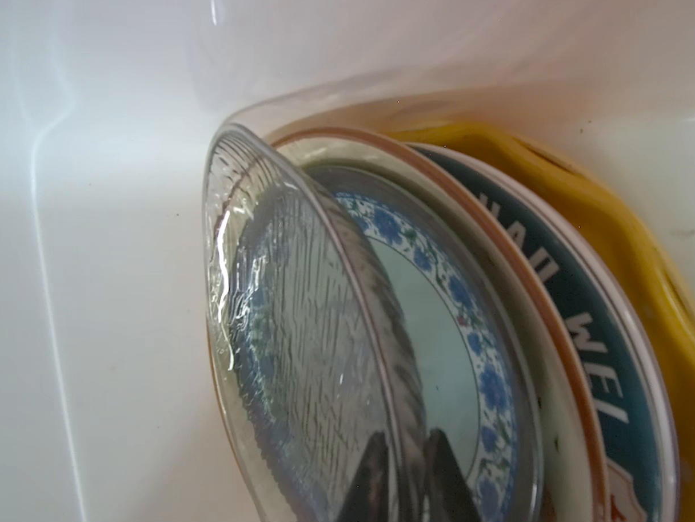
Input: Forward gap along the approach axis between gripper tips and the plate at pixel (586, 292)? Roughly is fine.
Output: 2 centimeters
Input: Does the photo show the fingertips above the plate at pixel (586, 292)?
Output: no
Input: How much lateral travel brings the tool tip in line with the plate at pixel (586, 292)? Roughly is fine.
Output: right: 5 centimeters
